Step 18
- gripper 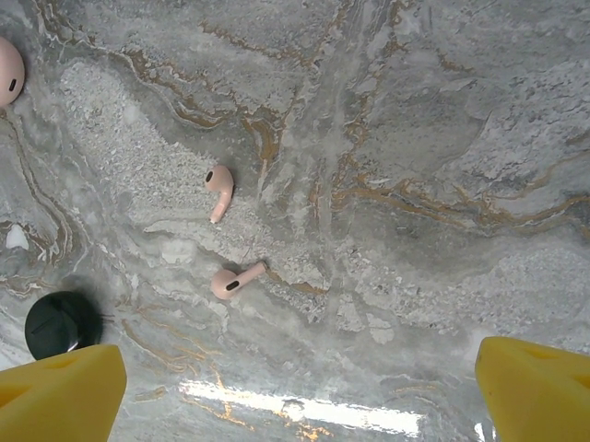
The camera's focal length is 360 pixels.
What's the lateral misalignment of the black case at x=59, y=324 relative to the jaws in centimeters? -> left: 14.7 centimeters
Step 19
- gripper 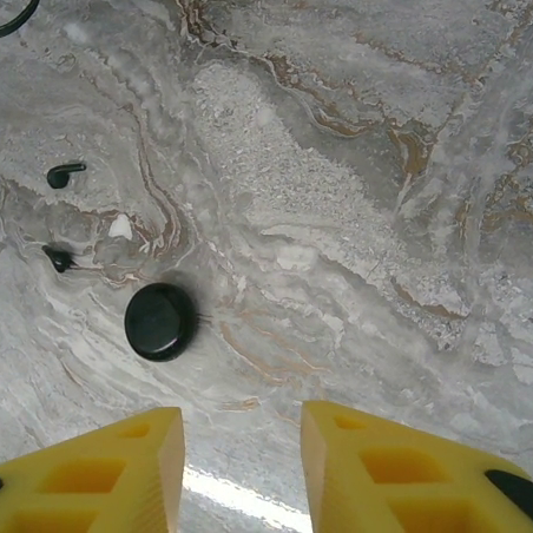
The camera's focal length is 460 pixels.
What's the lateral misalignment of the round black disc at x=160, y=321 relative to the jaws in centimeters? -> left: 4.7 centimeters
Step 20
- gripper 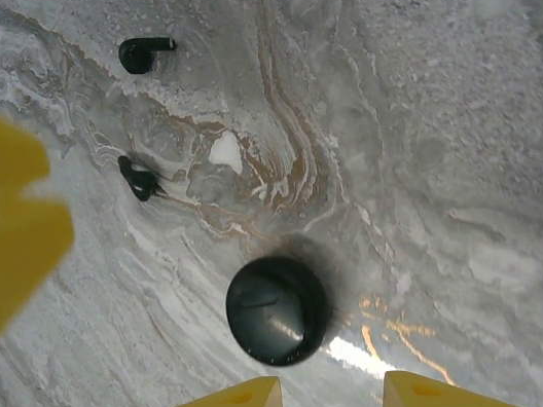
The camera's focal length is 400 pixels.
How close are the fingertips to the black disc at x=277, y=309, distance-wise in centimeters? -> 7.5 centimeters
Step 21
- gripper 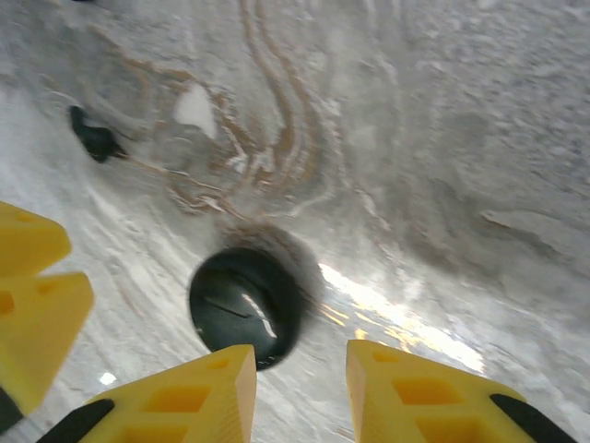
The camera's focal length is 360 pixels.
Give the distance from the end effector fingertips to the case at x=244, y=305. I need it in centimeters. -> 4.0 centimeters
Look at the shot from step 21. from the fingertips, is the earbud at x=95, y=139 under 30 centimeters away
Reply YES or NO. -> YES
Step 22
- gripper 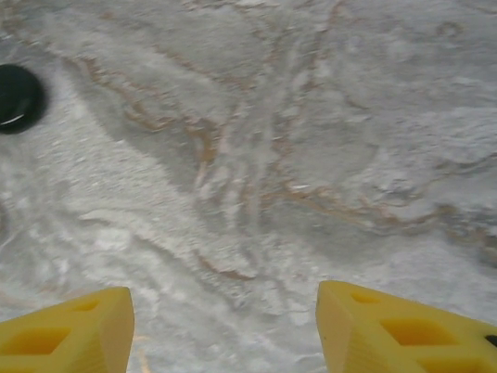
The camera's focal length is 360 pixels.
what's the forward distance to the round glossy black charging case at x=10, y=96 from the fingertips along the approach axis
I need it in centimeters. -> 16.7 centimeters
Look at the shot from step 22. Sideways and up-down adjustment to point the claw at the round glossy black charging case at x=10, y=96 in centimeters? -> left: 14.2 centimeters; up: 0.7 centimeters
